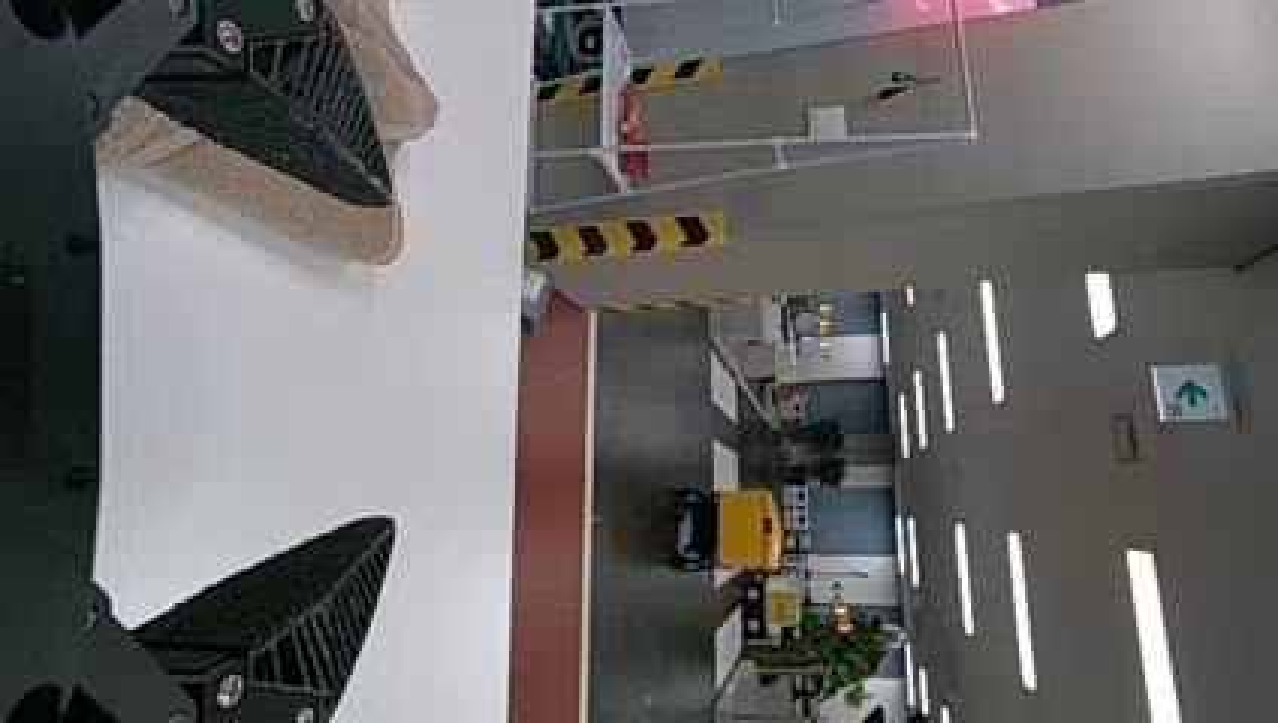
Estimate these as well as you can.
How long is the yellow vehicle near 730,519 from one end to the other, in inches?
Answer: End to end, the yellow vehicle near 730,519 spans about 29.7 inches.
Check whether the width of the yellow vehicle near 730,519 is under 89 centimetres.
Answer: Yes
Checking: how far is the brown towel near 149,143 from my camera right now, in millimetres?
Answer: The range from the camera to the brown towel near 149,143 is 296 millimetres.
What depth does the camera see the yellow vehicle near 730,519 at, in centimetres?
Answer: From the lens, the yellow vehicle near 730,519 is about 467.2 centimetres away.
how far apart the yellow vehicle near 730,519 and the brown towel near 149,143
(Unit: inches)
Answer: The brown towel near 149,143 lies at a distance from the yellow vehicle near 730,519 of about 182.0 inches.
